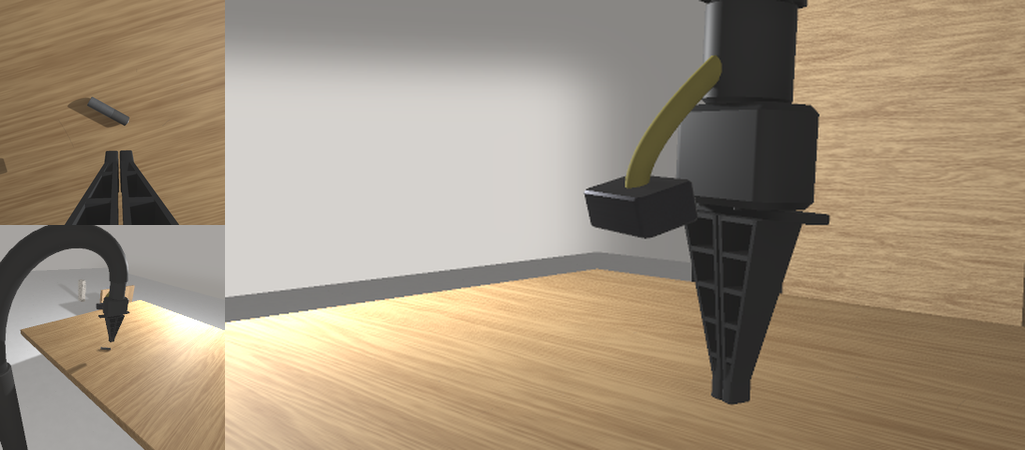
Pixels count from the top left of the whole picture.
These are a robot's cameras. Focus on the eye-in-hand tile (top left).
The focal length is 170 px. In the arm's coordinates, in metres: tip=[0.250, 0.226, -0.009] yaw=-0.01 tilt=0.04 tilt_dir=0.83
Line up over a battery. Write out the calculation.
Battery: at (108, 111)
Where the gripper would land: (116, 132)
Gap right in the picture: about -0.008 m
Gap up in the picture: about 0.026 m
Picture right, in the arm's axes = (cos(yaw), sin(yaw)) = (cos(-0.01), sin(-0.01)) = (1.000, -0.010)
Picture up, in the arm's axes = (-sin(yaw), cos(yaw)) = (0.010, 1.000)
Move = gap right * picture right + gap up * picture up = -0.008 * (1.000, -0.010) + 0.026 * (0.010, 1.000) = (-0.008, 0.026) m
Goal = tip + move = (0.250, 0.226) + (-0.008, 0.026) = (0.242, 0.252) m
Distance to move = sqrt((-0.008)^2 + 0.026^2) = 0.027 m
Lined up to begin with (within 0.02 m)? 0.027 >= 0.02, so no
